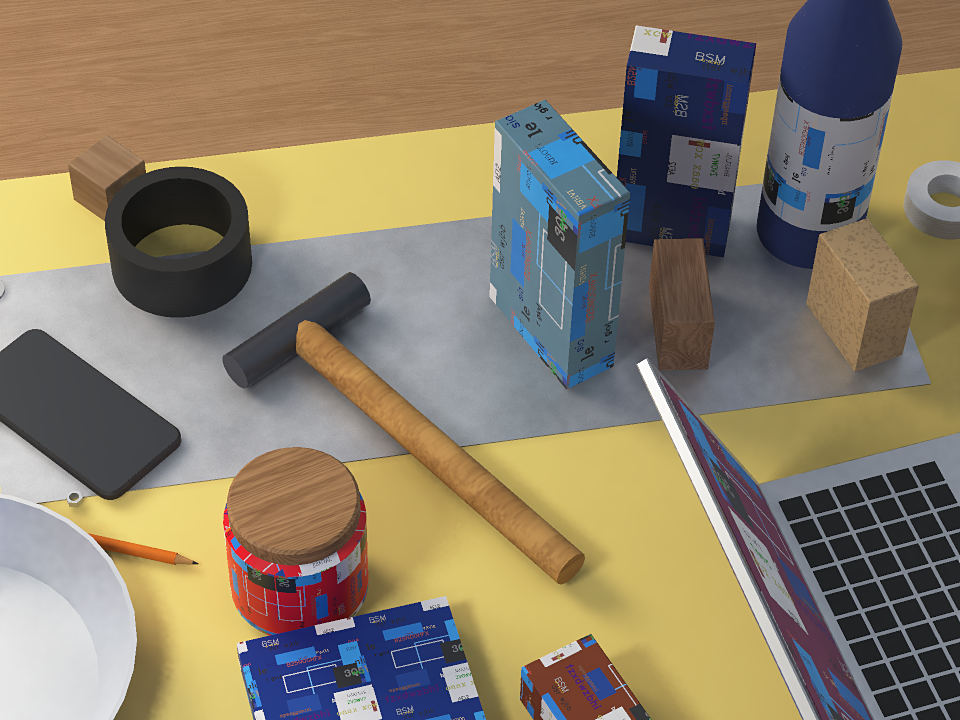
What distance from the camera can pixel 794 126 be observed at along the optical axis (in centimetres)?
159.0

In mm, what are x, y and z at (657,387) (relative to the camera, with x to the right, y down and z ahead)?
(104, 16, 1393)

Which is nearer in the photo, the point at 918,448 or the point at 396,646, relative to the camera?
the point at 396,646

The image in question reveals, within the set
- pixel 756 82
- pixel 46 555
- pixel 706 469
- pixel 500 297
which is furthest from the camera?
pixel 756 82

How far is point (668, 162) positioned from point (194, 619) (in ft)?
1.475

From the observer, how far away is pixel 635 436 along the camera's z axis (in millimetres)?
1587

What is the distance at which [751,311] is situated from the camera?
165.7 centimetres

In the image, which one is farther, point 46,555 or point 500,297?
point 500,297

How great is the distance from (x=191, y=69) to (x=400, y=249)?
4.256ft

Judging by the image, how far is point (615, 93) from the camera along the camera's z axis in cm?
290.6

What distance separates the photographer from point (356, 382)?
1580 millimetres

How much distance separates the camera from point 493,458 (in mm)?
1573

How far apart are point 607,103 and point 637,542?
1.429m

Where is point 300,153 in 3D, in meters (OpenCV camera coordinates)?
(-0.132, -0.152, 1.748)

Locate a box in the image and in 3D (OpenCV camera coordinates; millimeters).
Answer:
[861, 294], at (253, -43, 1575)

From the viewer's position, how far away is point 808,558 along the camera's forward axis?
1.511 metres

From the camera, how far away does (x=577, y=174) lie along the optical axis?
1.497 metres

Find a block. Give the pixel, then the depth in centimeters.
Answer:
(681, 304), 159.1 centimeters

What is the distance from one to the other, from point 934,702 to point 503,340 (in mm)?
392
